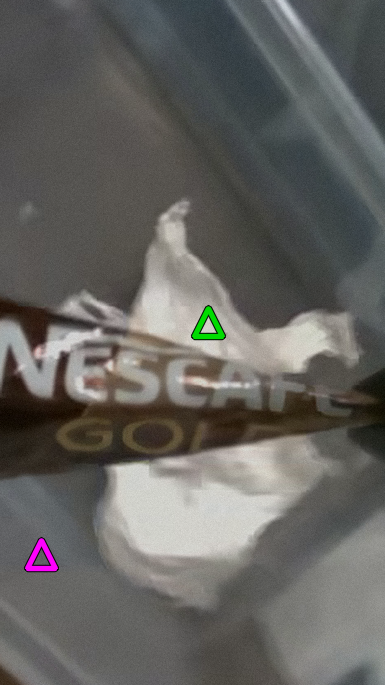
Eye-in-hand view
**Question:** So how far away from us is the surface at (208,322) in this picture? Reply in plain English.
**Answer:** About 22.8 cm.

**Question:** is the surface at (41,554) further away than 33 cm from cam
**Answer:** No.

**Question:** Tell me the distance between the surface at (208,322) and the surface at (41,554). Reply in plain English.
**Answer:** Around 14.4 cm.

